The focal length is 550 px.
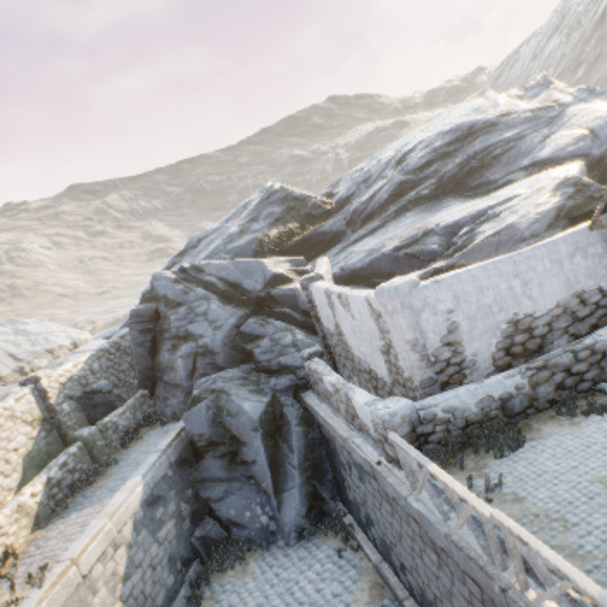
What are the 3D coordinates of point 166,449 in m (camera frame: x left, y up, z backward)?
(3.85, -4.17, -16.22)

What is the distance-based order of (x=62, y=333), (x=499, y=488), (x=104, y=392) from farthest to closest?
(x=62, y=333)
(x=104, y=392)
(x=499, y=488)

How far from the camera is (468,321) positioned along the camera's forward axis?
1038cm

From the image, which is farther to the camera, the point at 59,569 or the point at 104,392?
the point at 104,392

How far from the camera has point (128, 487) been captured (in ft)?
46.9

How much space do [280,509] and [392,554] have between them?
15.4ft

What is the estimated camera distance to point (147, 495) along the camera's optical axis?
1456 cm

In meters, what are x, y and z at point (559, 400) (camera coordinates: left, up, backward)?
(-4.94, -1.86, -10.21)

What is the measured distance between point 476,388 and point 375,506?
13.0ft

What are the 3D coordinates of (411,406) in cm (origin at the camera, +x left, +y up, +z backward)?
(-202, -188, -1003)

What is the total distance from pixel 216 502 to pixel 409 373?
846 centimetres

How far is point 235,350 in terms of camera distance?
18.0 meters

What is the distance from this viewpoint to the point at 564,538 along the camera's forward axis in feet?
22.8

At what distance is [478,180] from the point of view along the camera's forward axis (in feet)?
73.9

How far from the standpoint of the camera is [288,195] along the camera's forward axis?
2643 cm

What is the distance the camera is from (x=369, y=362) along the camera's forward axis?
42.7 feet

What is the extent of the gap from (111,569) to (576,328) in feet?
36.9

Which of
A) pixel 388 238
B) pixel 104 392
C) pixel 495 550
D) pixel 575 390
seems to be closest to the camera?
pixel 495 550

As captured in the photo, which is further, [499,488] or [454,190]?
[454,190]

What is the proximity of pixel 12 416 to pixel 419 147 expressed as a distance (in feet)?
65.3

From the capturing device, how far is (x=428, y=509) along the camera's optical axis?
27.8 ft

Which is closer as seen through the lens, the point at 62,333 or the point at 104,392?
the point at 104,392

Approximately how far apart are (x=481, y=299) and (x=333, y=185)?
2352 centimetres
